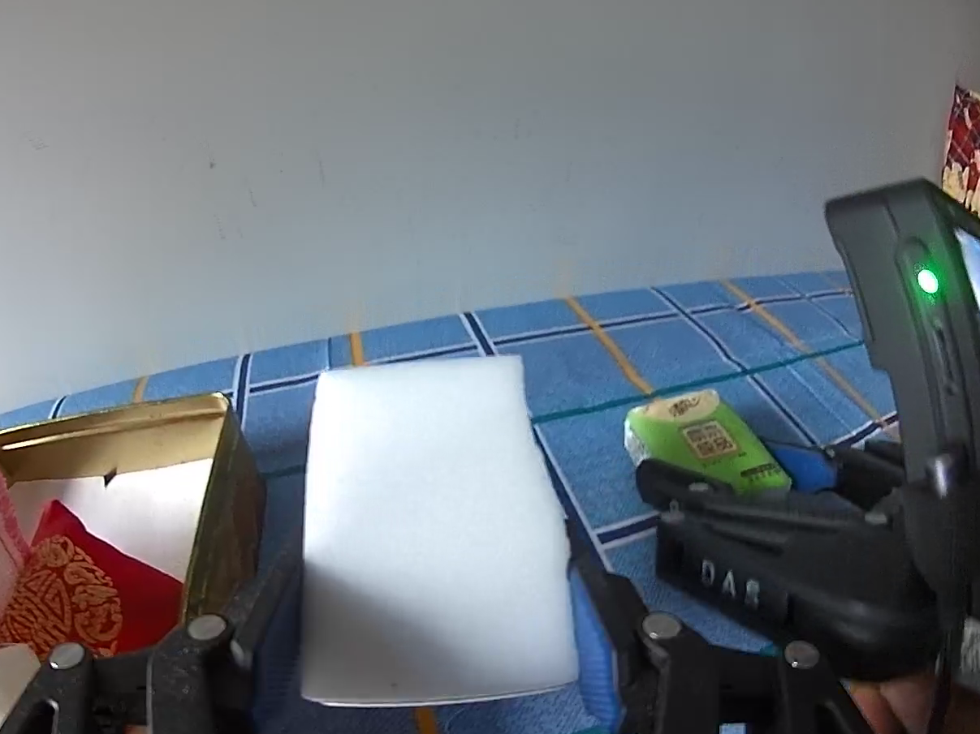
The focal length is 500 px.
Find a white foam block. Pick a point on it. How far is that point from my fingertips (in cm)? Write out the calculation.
Where the fingertips would meet: at (433, 535), depth ≈ 13.1 cm
White foam block: at (437, 547), depth ≈ 10.4 cm
Forward = object depth − fingertip depth = 10.4 − 13.1 = -2.7 cm
Right of the fingertips ≈ 0.1 cm
Down from the fingertips ≈ -0.4 cm
Distance = √(forward² + right² + down²) = √((-2.7)² + 0.1² + (-0.4)²) = 2.7 cm
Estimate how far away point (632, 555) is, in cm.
19.3
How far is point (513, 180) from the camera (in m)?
0.305
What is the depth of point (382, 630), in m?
0.095
